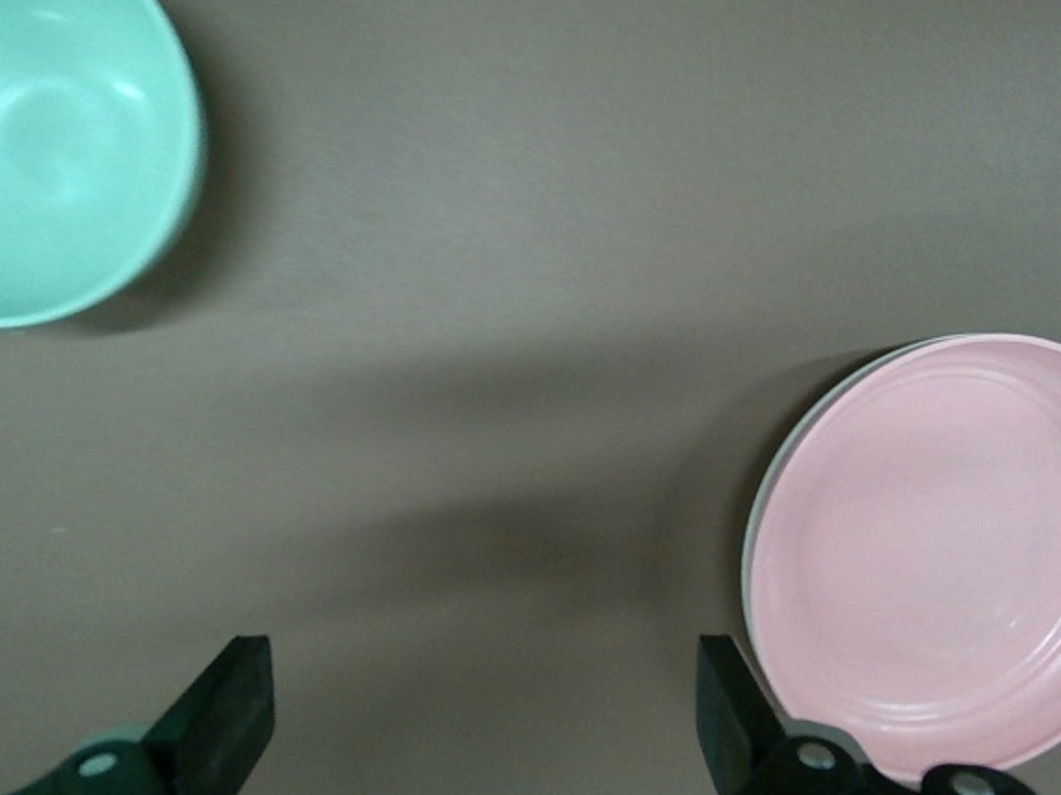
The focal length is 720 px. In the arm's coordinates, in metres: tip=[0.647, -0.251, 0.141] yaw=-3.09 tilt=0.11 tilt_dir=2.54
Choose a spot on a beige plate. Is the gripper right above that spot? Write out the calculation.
Beige plate: pixel (770, 495)
Going straight down, the gripper lands at: (479, 475)
Gap right in the picture ≈ 0.119 m
Gap up in the picture ≈ -0.008 m
Picture right, in the arm's axes = (cos(yaw), sin(yaw)) = (cos(-3.09), sin(-3.09)) = (-0.999, -0.052)
Picture up, in the arm's axes = (-sin(yaw), cos(yaw)) = (0.052, -0.999)
Move = gap right * picture right + gap up * picture up = 0.119 * (-0.999, -0.052) + (-0.008) * (0.052, -0.999) = (-0.119, 0.002) m
Goal = tip + move = (0.647, -0.251) + (-0.119, 0.002) = (0.528, -0.249) m
Distance to move = sqrt((-0.119)^2 + 0.002^2) = 0.119 m
Lined up (within 0.02 m)? 0.119 >= 0.02, so no
